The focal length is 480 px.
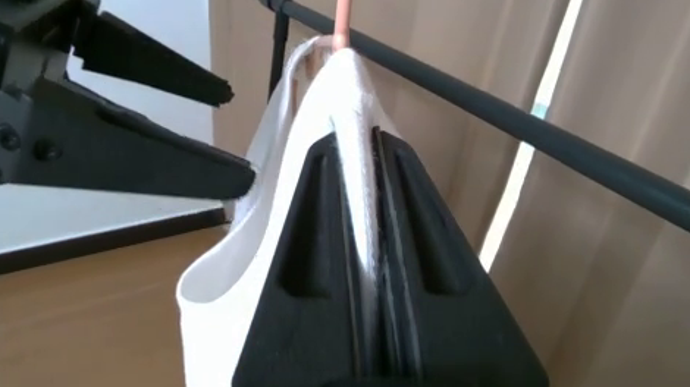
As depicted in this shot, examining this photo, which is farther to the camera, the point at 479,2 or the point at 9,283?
the point at 9,283

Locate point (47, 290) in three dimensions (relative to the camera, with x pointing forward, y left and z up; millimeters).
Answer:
(1653, 1062, -350)

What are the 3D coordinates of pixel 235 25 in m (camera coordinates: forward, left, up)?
(1.467, 0.347, 0.535)

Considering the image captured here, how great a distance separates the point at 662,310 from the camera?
592mm

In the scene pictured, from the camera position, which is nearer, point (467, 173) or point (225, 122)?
point (467, 173)

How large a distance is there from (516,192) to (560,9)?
10.57 inches

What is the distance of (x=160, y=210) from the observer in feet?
6.394

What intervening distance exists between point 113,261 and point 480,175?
1600 mm

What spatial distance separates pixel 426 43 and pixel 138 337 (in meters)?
1.361

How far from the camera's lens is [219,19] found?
1.550m

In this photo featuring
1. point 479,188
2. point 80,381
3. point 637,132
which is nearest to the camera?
point 637,132

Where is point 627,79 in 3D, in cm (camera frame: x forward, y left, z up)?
(56.6, -33.6, 13.6)

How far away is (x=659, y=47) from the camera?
0.530 meters

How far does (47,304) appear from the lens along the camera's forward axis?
1.609 meters

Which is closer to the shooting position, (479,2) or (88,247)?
(479,2)

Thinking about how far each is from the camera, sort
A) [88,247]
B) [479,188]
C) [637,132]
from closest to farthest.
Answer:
[637,132], [479,188], [88,247]

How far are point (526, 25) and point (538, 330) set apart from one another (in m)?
0.464

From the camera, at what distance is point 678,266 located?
0.565m

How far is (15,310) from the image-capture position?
5.088 ft

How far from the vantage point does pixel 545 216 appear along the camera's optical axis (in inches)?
27.66

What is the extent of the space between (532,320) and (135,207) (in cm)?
158.1

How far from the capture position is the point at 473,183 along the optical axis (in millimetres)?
798

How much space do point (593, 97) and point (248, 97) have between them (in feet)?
3.695
